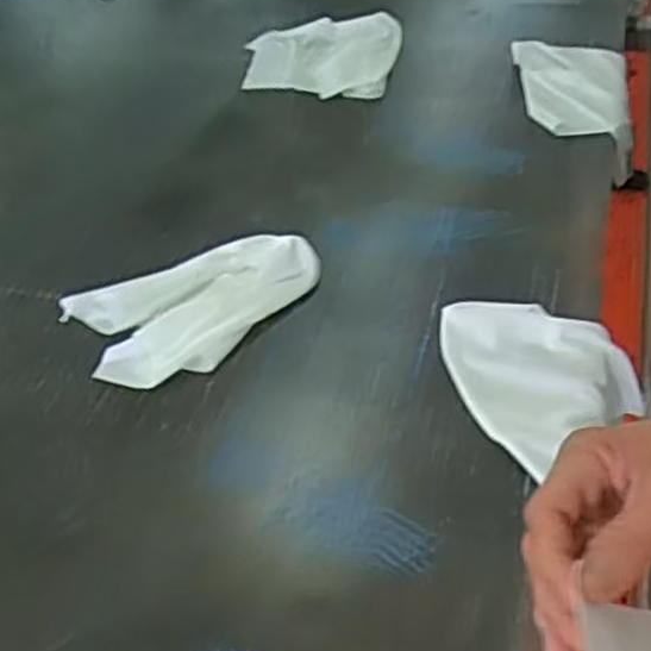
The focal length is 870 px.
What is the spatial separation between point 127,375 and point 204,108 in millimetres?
376

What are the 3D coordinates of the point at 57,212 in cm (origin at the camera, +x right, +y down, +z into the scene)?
(-26.6, -11.2, 88.2)

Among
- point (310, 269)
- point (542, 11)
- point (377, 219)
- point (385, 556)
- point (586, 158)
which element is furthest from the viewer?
point (542, 11)

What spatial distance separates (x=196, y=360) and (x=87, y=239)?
0.826 feet

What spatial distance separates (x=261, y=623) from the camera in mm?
552

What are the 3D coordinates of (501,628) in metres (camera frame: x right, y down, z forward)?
(0.107, 0.185, 0.525)

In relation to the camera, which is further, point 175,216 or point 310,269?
point 175,216

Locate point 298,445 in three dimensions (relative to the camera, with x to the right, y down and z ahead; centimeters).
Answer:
(-2.0, 9.0, 65.3)

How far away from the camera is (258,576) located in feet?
1.899

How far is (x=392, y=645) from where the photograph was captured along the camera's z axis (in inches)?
20.91

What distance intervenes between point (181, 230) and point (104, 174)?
92 mm

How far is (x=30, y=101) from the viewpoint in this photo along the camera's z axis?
1221mm

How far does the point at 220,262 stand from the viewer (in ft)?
2.624

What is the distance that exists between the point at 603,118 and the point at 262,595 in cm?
70.7

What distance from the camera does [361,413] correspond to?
2.217ft

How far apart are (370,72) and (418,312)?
430 millimetres

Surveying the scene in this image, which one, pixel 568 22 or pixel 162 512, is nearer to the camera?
pixel 162 512

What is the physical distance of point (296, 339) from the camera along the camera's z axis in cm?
73.3

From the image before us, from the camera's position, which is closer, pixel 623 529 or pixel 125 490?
pixel 623 529

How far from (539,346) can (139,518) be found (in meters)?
0.336

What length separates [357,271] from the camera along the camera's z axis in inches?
31.69

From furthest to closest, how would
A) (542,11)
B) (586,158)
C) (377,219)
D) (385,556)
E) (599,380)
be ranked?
(542,11)
(586,158)
(377,219)
(599,380)
(385,556)

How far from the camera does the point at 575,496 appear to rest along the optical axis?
1.266ft
